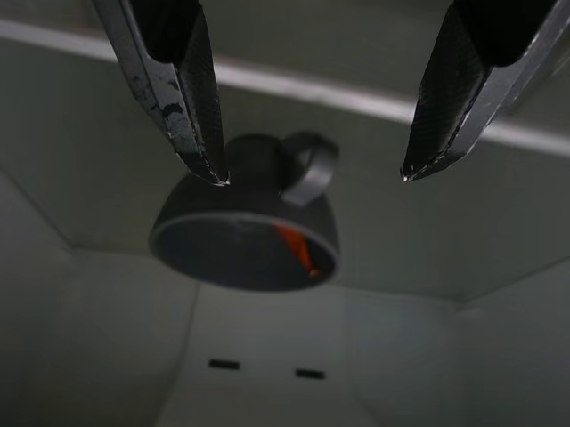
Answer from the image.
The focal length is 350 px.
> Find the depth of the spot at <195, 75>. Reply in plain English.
It's about 2.8 inches away.
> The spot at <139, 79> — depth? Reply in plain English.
Roughly 2.6 inches from the viewpoint.
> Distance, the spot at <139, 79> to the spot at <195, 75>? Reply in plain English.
I'd say 0.4 inches.
